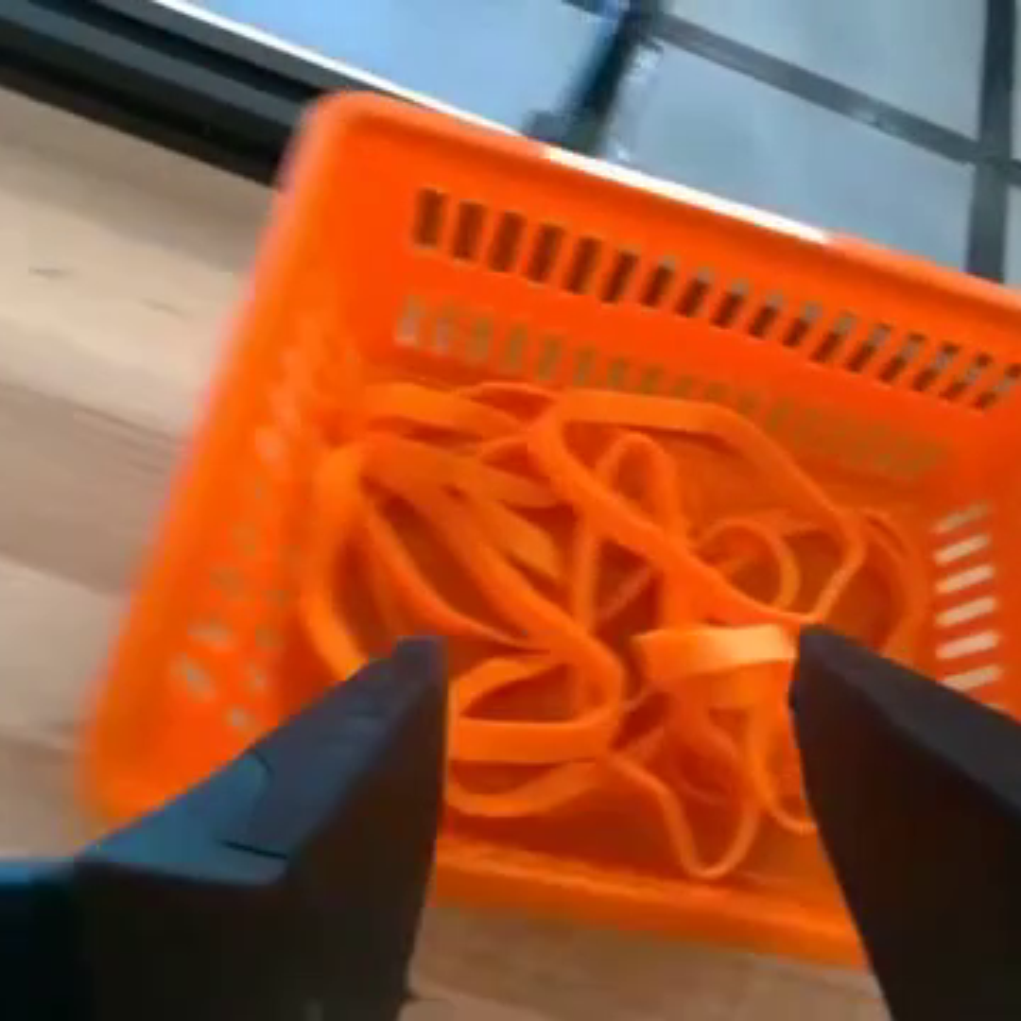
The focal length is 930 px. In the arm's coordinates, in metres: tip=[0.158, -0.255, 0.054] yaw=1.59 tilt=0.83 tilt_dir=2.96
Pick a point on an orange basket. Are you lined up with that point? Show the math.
Orange basket: pixel (670, 653)
Spot straight below the gripper: (547, 750)
Gap right in the picture: about 0.019 m
Gap up in the picture: about 0.015 m
Picture right, in the arm's axes = (cos(yaw), sin(yaw)) = (cos(1.59), sin(1.59)) = (-0.019, 1.000)
Picture up, in the arm's axes = (-sin(yaw), cos(yaw)) = (-1.000, -0.019)
Move = gap right * picture right + gap up * picture up = 0.019 * (-0.019, 1.000) + 0.015 * (-1.000, -0.019) = (-0.015, 0.019) m
New position = tip + move = (0.158, -0.255) + (-0.015, 0.019) = (0.143, -0.236) m
Distance to move = sqrt((-0.015)^2 + 0.019^2) = 0.024 m
Lined up (within 0.02 m)? 0.024 >= 0.02, so no
